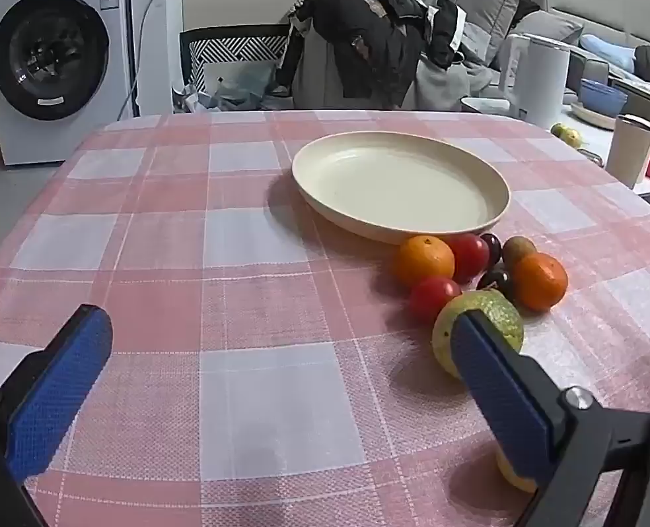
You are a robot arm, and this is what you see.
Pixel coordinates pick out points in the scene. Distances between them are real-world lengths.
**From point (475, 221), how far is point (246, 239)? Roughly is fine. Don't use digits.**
Eighteen centimetres

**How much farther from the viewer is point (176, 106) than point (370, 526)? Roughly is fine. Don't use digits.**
One hundred sixteen centimetres

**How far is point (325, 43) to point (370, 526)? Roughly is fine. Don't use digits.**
One hundred twenty-two centimetres

